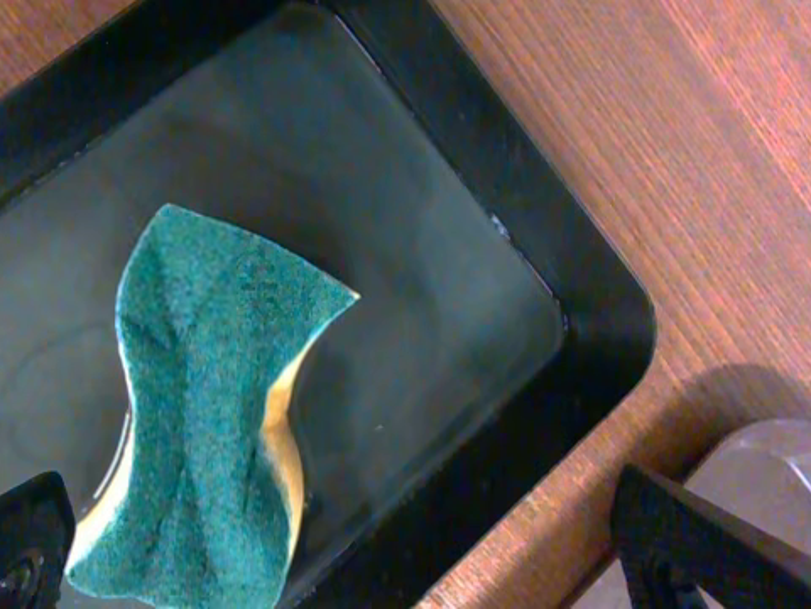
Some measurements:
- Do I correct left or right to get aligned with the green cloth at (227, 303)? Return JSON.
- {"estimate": "left"}
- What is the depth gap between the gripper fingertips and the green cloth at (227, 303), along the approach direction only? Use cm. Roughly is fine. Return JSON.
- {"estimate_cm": 8}
